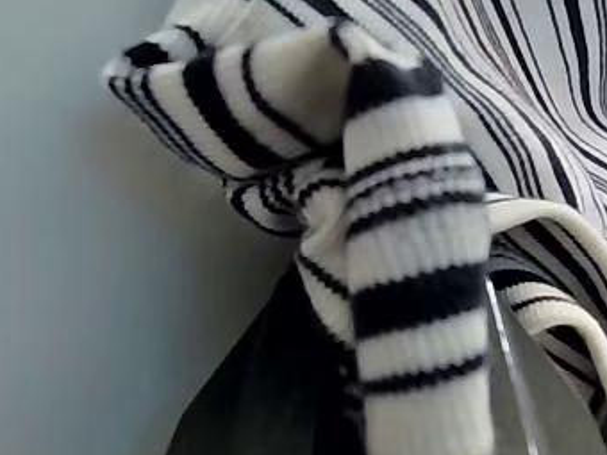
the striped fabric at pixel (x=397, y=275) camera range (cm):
5
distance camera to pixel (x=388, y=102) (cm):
5
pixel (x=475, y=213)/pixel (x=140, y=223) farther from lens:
pixel (x=140, y=223)
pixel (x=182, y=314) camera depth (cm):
8
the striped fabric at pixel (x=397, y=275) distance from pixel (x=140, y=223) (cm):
4
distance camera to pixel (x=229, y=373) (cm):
7
